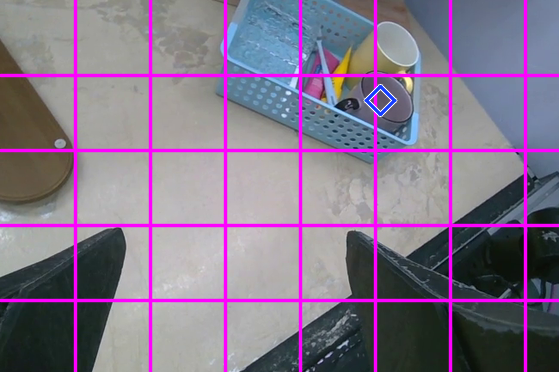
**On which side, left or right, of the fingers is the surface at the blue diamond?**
right

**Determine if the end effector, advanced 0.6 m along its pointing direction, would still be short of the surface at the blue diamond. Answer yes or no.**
no

